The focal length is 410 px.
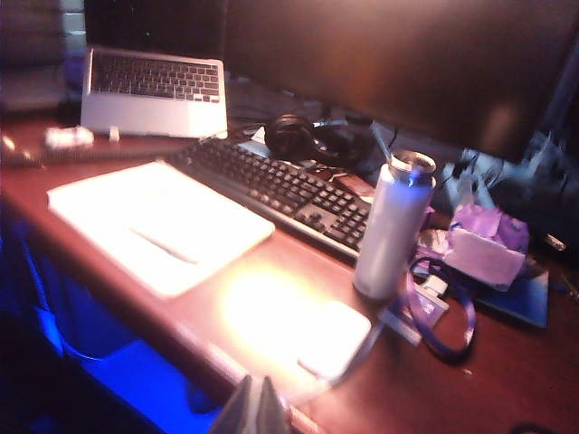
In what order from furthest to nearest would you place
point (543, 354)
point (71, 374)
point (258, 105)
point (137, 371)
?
point (137, 371)
point (258, 105)
point (71, 374)
point (543, 354)

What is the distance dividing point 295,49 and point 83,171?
506 mm

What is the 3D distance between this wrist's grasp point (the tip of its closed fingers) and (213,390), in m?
0.404

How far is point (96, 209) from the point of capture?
2.128 feet

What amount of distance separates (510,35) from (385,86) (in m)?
0.231

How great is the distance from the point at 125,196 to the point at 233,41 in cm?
53.1

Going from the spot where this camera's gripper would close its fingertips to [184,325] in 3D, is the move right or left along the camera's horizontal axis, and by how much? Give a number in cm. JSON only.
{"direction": "left", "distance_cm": 12.5}

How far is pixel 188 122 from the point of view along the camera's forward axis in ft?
3.086

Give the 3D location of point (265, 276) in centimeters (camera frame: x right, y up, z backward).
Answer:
(-4.5, -8.3, -58.3)

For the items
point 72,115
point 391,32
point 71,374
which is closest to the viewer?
point 71,374

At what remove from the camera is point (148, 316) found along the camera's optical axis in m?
0.500

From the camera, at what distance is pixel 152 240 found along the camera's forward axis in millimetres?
602

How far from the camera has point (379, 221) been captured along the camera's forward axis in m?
0.521

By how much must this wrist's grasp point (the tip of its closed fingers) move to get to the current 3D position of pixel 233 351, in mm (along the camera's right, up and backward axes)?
(-63, -113, -371)

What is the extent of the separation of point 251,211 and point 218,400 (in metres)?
0.339

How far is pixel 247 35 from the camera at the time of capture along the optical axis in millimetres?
980

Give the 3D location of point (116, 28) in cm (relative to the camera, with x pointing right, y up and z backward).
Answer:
(-48.0, 50.4, -109.6)

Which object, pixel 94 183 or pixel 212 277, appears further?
pixel 94 183

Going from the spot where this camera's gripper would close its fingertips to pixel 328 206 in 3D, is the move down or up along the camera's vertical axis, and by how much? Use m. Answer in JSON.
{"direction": "up", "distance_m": 0.058}

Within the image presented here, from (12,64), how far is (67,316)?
66.5cm

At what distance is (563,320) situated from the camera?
0.591m

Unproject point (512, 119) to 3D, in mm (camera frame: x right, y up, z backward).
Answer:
(365, 167, -701)

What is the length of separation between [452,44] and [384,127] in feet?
0.954

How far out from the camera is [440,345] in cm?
49.9

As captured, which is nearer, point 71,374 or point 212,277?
point 212,277

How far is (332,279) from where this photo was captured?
0.598 meters

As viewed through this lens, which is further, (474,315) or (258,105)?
(258,105)
